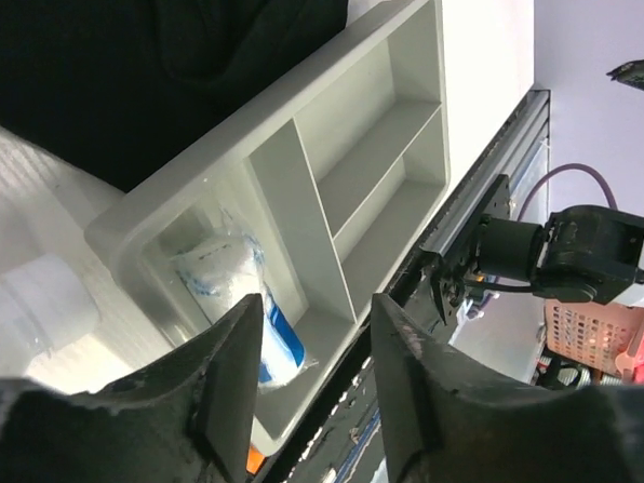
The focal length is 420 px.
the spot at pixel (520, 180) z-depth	58.1 centimeters.
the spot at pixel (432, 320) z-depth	42.4 centimeters.
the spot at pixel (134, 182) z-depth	16.3 centimeters.
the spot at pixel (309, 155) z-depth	23.3 centimeters.
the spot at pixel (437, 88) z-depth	27.3 centimeters.
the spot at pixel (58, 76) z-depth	13.0 centimeters.
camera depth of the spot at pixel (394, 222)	30.5 centimeters.
